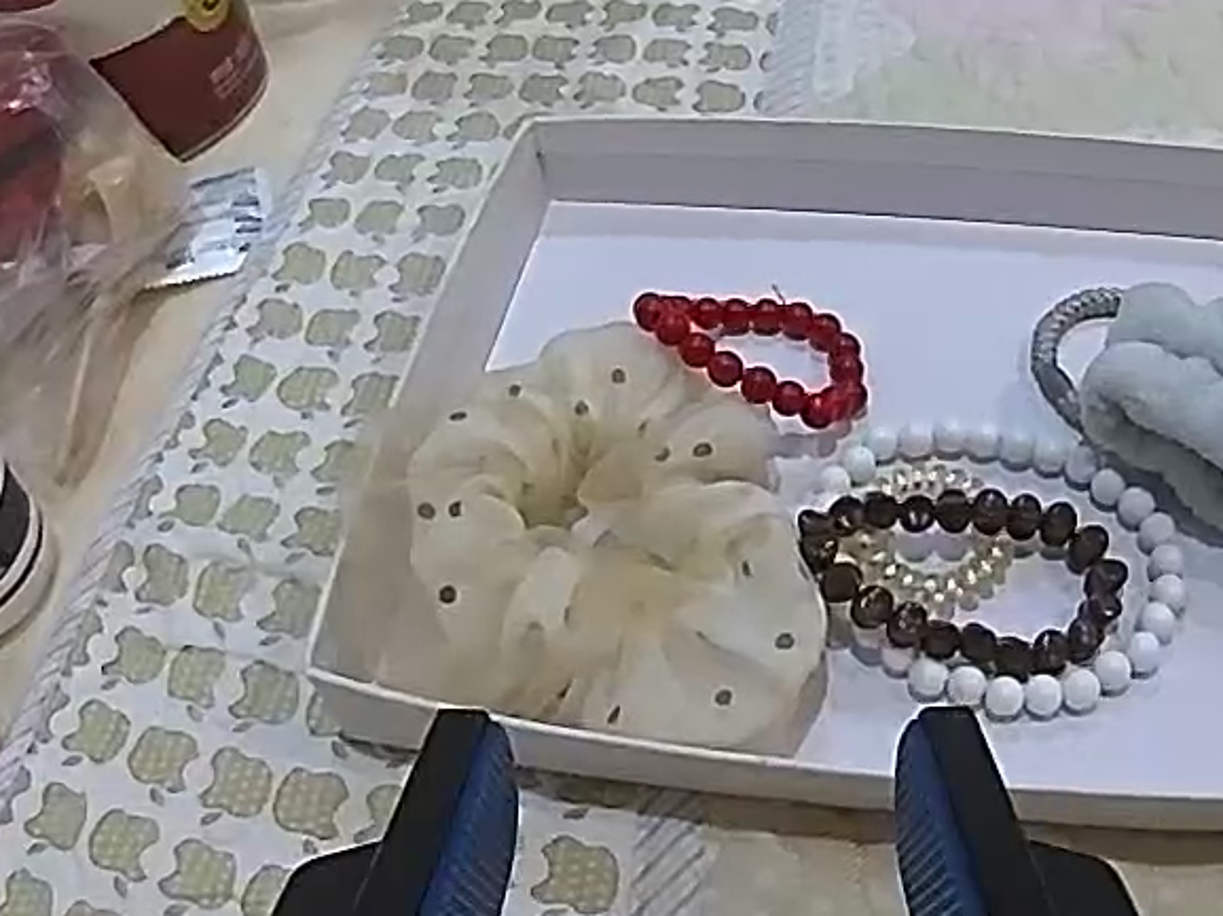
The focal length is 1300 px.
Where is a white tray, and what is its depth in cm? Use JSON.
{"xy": [938, 237], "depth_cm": 40.6}
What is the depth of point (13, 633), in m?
0.34
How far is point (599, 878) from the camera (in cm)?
28.1
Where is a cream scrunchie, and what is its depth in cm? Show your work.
Pixel: (608, 561)
Edge pixels: (431, 612), (781, 505)
Span in the image = sqrt((781 - 431)^2 + (612 - 505)^2) = 366 px
Physical span ≈ 8.6 cm
Depth = focal length * physical span / span in the image = 1300 * 8.6 / 366 = 30.5 cm
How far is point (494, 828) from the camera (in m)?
0.11
